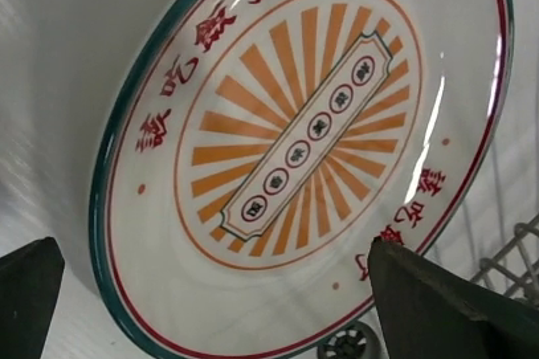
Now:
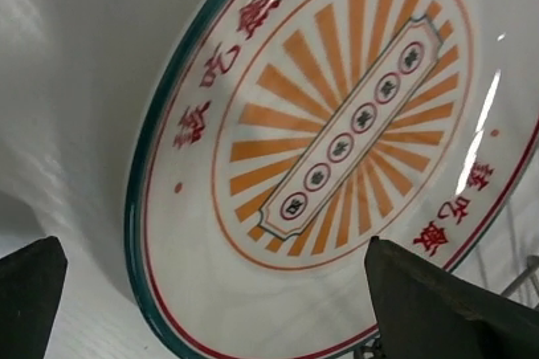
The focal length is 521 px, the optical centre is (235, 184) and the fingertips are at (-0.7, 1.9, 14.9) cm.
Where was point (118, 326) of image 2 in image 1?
[84, 320]
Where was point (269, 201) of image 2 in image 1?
[229, 203]
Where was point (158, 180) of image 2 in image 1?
[121, 182]
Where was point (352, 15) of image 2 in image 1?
[306, 31]
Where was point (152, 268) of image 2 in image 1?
[117, 264]
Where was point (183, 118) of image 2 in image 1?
[145, 124]
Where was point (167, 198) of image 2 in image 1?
[130, 198]
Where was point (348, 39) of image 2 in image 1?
[303, 52]
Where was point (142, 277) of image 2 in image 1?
[106, 272]
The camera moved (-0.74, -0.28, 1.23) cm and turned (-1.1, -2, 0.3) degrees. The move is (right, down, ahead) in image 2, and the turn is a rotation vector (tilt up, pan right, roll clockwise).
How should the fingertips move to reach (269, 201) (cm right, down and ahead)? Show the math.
In image 1: (229, 203)
Lens distortion: small
Without the rotation = (229, 203) rotated by (1.1, 2, -0.3) degrees = (247, 193)
Shift in x = 247 − 269 = -22 px
Pixels from centre = 247 − 235 = 12 px
Depth = (focal length × move right − pixels from centre × move ahead) / shift = (521 × (-0.74) − 12 × 1.23) / (-22) = (-385.54 − 14.76) / (-22) = -400.3 / (-22) = 18.2 cm
Right of the camera = (x − centre x) × depth / focal length = (269 − 235) × 18.2 / 521 = 1.2 cm
Down from the camera = (y − centre y) × depth / focal length = (201 − 184) × 18.2 / 521 = 0.6 cm
Offset = (right, down, depth) − fingertips = (1.2, 0.6, 18.2) − (-0.7, 1.9, 14.9) = (1.9, -1.3, 3.3) cm
Between the fingers? no
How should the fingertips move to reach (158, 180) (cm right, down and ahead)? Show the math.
In image 1: (121, 182)
Lens distortion: small
Without the rotation = (121, 182) rotated by (1.1, 2, -0.3) degrees = (140, 173)
Shift in x = 140 − 158 = -18 px
Pixels from centre = 140 − 235 = -95 px
Depth = (focal length × move right − pixels from centre × move ahead) / shift = (521 × (-0.74) − (-95) × 1.23) / (-18) = (-385.54 − (-116.85)) / (-18) = -268.69 / (-18) = 14.9 cm
Right of the camera = (x − centre x) × depth / focal length = (158 − 235) × 14.9 / 521 = -2.2 cm
Down from the camera = (y − centre y) × depth / focal length = (180 − 184) × 14.9 / 521 = -0.1 cm
Offset = (right, down, depth) − fingertips = (-2.2, -0.1, 14.9) − (-0.7, 1.9, 14.9) = (-1.5, -2.0, 0.0) cm
Between the fingers? maybe
